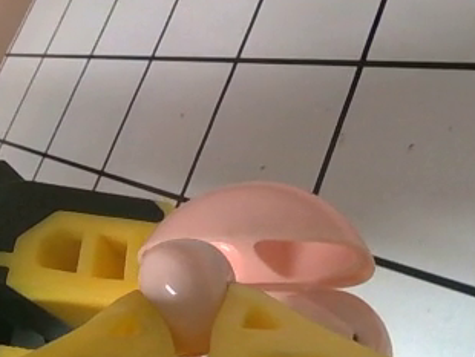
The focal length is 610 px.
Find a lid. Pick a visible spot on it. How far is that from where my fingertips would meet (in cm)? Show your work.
Where the fingertips would meet: pixel (190, 330), depth ≈ 9.3 cm
Lid: pixel (285, 239), depth ≈ 11.3 cm
Ahead = object depth - fingertip depth = 11.3 - 9.3 = 2.0 cm
Right of the fingertips ≈ 1.8 cm
Down from the fingertips ≈ -1.0 cm
Distance = √(ahead² + right² + down²) = √(2.0² + 1.8² + (-1.0)²) = 2.9 cm
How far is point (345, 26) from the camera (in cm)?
35.2
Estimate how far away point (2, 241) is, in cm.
13.9
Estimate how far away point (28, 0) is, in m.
0.77
